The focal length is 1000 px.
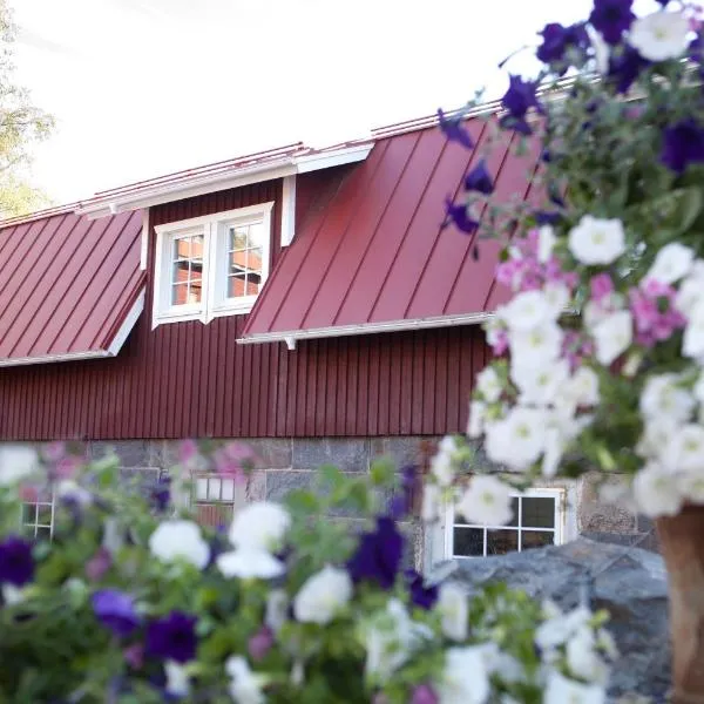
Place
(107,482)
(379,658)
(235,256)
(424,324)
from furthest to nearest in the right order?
(235,256), (424,324), (107,482), (379,658)

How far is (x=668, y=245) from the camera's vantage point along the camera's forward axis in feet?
6.55

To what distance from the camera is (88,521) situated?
200 cm

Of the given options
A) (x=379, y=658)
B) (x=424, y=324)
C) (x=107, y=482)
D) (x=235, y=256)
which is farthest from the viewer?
(x=235, y=256)

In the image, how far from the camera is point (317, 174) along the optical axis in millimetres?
9273

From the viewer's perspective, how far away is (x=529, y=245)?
239 centimetres

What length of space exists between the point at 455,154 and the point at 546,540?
3.31 meters

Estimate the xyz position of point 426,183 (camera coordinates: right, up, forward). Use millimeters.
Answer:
(630, 1423, 8414)

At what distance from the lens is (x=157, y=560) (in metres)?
1.88

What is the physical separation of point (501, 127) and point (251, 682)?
1543 millimetres

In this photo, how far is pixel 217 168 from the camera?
31.1 feet

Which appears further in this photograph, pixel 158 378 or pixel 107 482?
pixel 158 378

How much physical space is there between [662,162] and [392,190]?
21.6 ft

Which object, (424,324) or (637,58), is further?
(424,324)

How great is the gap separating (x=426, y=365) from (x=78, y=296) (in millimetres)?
4484

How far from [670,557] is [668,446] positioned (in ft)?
1.90

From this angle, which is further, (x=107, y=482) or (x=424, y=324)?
(x=424, y=324)

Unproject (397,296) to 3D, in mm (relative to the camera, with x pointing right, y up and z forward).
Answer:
(351, 433, 7734)

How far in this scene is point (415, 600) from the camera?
226 centimetres

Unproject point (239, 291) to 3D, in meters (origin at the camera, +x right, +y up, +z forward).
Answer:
(-1.07, 0.57, 9.47)

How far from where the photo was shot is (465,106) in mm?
2738

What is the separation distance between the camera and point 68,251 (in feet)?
37.6

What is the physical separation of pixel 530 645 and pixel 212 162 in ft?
27.6
